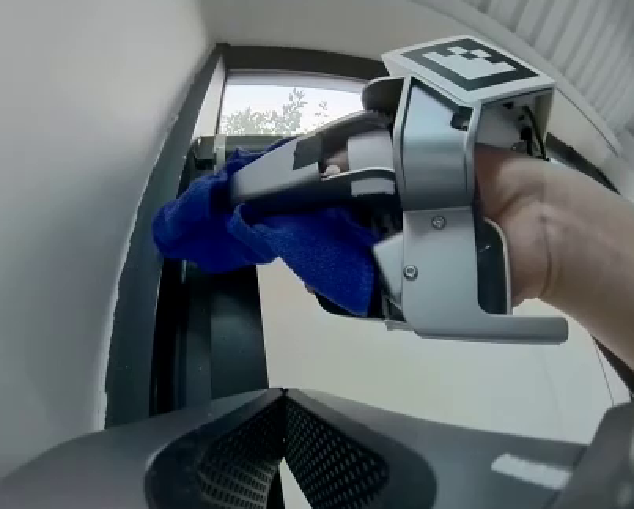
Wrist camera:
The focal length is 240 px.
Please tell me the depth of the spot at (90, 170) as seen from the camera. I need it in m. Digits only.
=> 0.105
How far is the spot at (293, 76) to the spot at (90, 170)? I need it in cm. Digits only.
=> 98.0
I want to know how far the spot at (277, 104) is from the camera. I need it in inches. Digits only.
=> 32.3
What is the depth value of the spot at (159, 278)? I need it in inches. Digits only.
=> 5.2
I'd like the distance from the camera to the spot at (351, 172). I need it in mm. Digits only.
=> 121
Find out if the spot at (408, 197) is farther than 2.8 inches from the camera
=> yes
